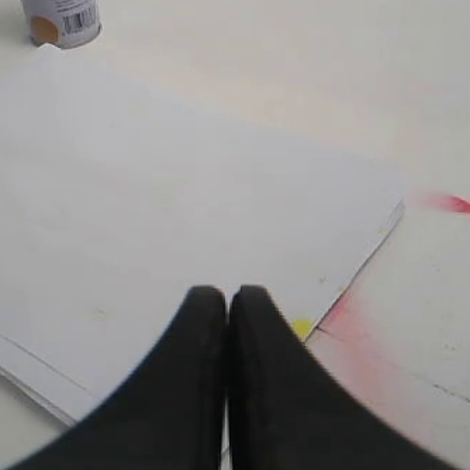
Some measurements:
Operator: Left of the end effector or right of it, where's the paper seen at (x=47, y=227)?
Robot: left
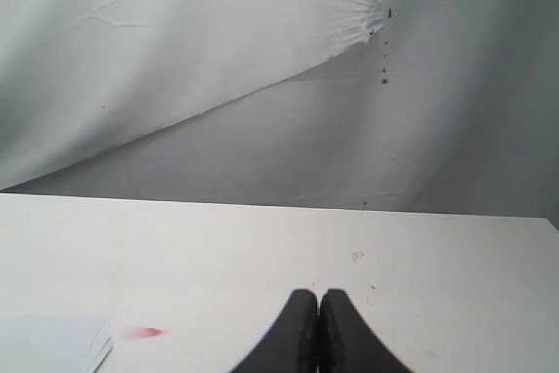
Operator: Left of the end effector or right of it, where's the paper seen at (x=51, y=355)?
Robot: left
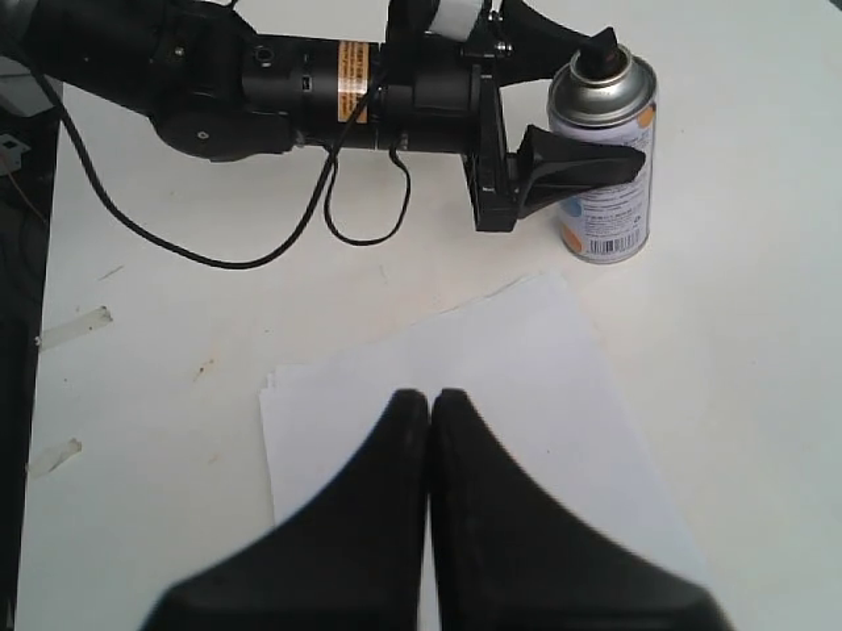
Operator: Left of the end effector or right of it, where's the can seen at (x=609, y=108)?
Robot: right
